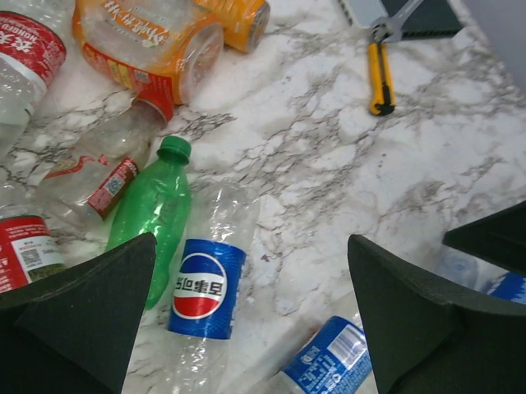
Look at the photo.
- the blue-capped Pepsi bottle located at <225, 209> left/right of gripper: left
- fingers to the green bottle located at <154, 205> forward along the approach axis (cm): 9
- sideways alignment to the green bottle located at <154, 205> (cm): left 9
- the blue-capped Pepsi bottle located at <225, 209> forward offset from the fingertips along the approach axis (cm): 10
